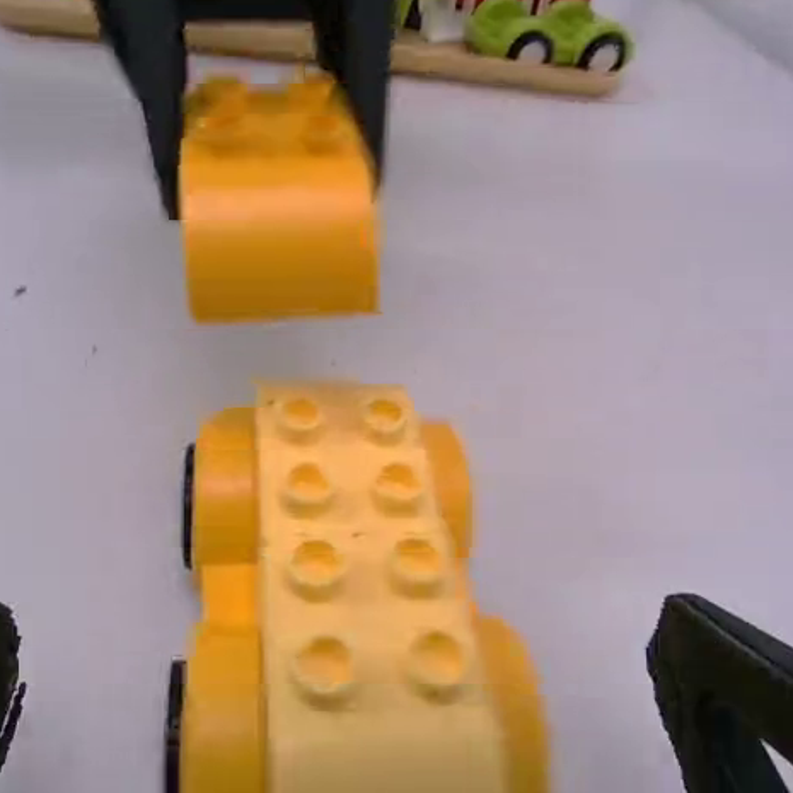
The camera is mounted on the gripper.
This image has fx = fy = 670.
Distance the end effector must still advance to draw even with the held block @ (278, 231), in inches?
1.5in
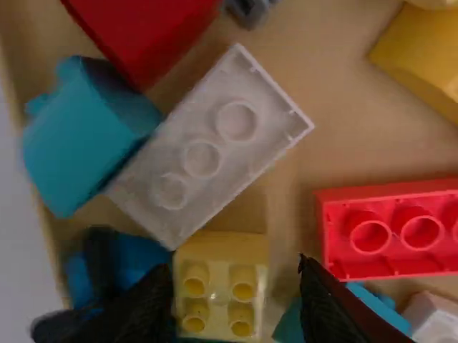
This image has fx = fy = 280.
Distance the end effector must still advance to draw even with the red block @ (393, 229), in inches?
0.2in
